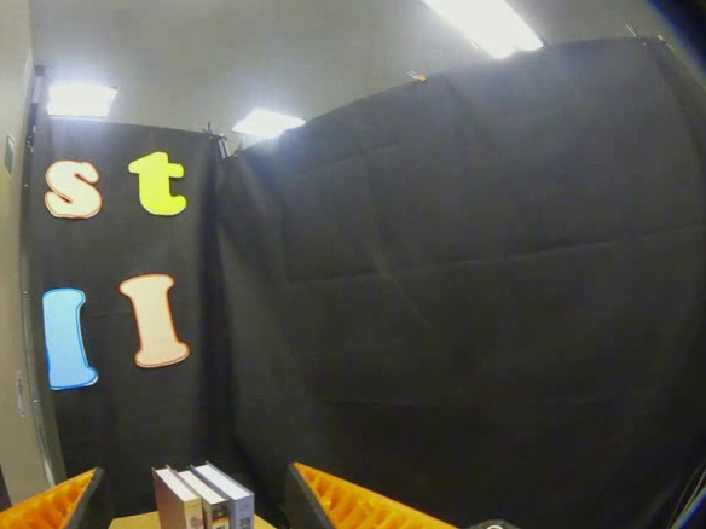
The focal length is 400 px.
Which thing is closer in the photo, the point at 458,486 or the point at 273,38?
the point at 458,486

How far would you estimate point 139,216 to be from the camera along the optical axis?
3.746ft

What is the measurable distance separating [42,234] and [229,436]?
3.111 feet

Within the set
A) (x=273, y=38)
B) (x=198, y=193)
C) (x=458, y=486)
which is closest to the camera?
(x=458, y=486)

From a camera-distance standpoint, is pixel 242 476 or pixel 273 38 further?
pixel 273 38

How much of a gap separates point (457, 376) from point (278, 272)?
0.64 m

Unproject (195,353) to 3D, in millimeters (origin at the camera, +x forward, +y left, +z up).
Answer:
(1138, 485, -321)

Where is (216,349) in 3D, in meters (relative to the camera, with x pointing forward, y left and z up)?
(1.203, 0.434, -0.319)

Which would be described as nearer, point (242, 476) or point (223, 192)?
point (242, 476)

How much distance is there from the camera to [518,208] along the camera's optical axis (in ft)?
2.76

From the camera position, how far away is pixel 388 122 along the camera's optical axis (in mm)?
1046

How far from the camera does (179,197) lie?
1288mm

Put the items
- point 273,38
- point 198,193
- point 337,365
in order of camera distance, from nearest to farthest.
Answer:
point 337,365 → point 198,193 → point 273,38

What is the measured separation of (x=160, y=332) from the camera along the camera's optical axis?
1.07m

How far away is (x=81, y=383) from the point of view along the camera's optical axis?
83.5 cm

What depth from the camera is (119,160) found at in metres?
1.14

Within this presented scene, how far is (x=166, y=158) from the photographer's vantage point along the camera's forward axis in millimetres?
1298

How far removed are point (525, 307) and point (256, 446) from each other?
905mm

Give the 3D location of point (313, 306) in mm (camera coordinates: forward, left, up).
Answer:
(1111, 109, -134)

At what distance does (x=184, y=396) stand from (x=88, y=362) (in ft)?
1.07

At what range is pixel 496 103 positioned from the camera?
0.88 m

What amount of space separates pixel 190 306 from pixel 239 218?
15.52 inches

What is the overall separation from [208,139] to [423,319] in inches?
46.27
